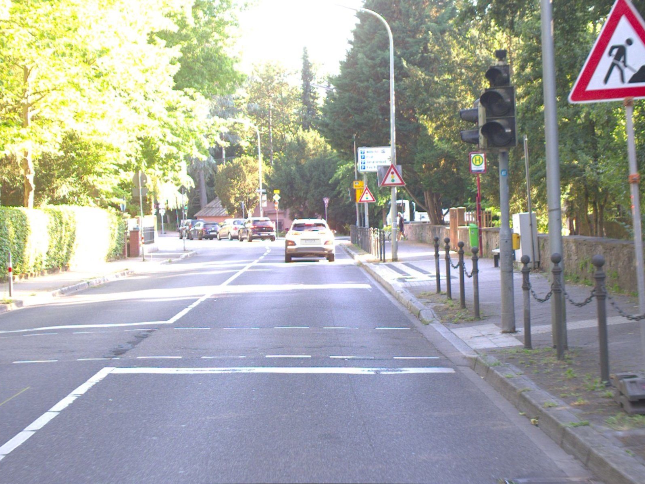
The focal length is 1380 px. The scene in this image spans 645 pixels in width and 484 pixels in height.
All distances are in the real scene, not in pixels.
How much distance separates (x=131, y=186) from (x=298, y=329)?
4894 cm

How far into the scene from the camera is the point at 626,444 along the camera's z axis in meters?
8.90

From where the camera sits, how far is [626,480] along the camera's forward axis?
7832mm

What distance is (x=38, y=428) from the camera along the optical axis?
10204mm

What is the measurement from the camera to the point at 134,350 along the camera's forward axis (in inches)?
652

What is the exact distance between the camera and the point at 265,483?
819 cm

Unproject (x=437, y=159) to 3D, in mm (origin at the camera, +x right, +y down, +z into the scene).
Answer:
(5520, -3926, 66560)

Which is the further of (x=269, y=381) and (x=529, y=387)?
(x=269, y=381)

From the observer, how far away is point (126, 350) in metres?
16.6

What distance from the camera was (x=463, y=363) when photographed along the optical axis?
1515 centimetres

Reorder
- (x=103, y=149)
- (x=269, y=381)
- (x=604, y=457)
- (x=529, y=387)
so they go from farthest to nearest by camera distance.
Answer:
1. (x=103, y=149)
2. (x=269, y=381)
3. (x=529, y=387)
4. (x=604, y=457)

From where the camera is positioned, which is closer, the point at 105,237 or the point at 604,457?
the point at 604,457

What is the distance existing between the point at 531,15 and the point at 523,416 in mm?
15334

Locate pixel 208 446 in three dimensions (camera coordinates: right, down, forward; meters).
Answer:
(-0.78, 1.38, 9.41)

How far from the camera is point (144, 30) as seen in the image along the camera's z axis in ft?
142

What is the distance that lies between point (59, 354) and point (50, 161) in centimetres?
3795

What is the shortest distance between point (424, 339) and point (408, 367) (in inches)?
134

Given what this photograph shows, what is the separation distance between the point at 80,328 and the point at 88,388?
811 cm

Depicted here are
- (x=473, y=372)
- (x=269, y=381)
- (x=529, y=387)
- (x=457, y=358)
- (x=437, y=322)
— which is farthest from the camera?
(x=437, y=322)

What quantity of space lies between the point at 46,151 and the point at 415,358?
3128 cm

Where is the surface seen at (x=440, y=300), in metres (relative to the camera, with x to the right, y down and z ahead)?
(2.07, 1.03, 24.37)

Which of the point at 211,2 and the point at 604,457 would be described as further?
the point at 211,2

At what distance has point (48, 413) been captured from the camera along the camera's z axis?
11.2 metres
